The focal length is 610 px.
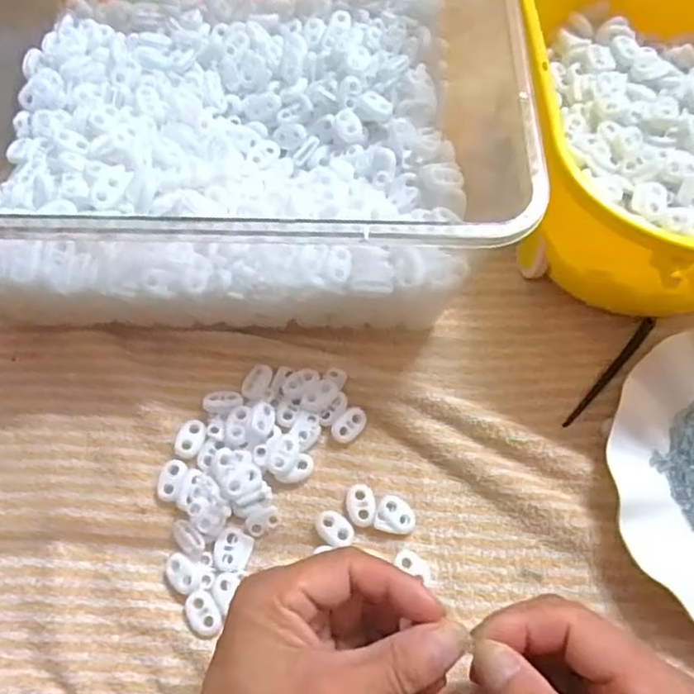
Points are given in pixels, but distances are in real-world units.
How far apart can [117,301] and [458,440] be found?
0.201 metres

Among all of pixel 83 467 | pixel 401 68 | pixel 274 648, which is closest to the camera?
pixel 274 648

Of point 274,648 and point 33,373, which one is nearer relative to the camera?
point 274,648

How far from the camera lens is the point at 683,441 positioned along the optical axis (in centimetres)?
34.9

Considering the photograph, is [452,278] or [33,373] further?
[33,373]

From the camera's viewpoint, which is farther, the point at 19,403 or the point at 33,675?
the point at 19,403

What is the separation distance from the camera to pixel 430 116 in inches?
14.53

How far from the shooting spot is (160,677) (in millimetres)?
304

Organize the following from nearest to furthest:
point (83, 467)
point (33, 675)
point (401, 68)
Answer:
point (33, 675), point (83, 467), point (401, 68)

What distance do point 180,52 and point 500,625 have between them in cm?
38.4

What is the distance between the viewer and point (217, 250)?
1.095 ft

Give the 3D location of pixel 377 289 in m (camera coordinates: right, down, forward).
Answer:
(0.016, -0.029, 0.309)

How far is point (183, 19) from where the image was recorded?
0.416m

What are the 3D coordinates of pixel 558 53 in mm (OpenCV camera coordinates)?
(140, -194, 407)

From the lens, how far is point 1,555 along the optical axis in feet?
1.070

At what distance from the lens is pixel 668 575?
12.21 inches

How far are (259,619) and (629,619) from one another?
0.647 feet

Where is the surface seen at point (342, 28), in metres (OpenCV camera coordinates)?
(-0.003, -0.212, 0.410)

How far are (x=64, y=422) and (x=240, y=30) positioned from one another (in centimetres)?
27.9

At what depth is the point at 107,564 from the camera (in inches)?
12.77

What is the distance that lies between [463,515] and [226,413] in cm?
14.4

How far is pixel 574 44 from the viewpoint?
40.1cm
